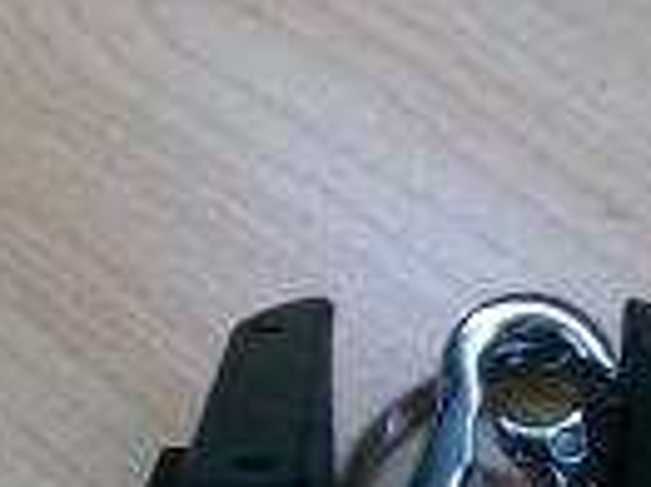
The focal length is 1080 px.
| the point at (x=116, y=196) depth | 0.135 metres. |
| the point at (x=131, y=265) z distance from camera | 0.129 metres. |
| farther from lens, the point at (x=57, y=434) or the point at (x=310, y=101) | The point at (x=310, y=101). |
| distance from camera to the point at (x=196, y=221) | 0.132 metres. |
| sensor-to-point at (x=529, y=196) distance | 0.131 metres. |
